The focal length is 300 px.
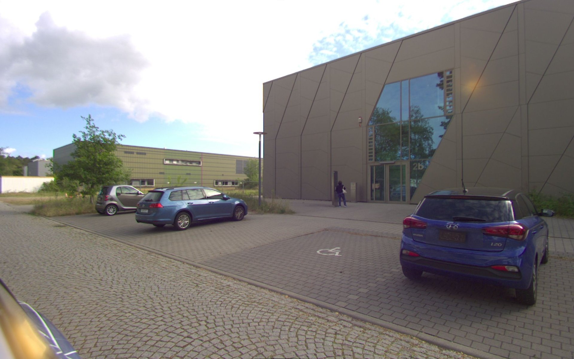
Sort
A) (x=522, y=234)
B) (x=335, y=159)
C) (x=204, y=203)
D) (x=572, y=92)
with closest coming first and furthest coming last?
(x=522, y=234) → (x=204, y=203) → (x=572, y=92) → (x=335, y=159)

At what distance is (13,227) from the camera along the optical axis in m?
11.5

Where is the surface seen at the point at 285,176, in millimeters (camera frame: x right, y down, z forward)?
(206, -149, 24266)

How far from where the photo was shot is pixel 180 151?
78385 mm

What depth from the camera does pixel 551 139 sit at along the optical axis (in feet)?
44.7

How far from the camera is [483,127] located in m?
15.3

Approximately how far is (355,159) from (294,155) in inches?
216

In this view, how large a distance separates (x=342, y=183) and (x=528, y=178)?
8741 millimetres

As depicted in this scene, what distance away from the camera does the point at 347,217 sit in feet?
41.6

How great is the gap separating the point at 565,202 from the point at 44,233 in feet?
60.6

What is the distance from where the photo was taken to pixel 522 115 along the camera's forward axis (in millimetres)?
14314

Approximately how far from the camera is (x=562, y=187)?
13311mm

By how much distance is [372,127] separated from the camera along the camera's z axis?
19315 mm

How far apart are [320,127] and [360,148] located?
3714 mm

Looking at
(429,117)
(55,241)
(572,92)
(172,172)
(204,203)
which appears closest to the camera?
(55,241)

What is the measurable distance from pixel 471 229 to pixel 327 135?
711 inches

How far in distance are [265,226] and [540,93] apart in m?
14.2

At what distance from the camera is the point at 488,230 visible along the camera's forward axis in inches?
152

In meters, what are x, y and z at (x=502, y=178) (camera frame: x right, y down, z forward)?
(10.88, 0.01, 14.79)

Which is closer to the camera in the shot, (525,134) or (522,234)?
(522,234)

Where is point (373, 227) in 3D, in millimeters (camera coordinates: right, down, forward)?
(3068, 1607, 10030)

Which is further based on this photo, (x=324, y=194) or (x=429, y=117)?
(x=324, y=194)

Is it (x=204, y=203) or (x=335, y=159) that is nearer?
(x=204, y=203)
